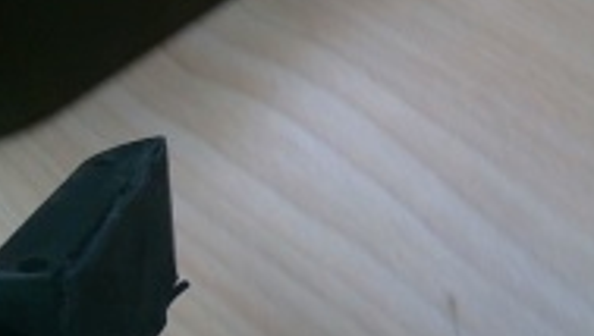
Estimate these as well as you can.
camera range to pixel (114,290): 3 inches.
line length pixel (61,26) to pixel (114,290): 4 inches.
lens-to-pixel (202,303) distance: 6 inches.
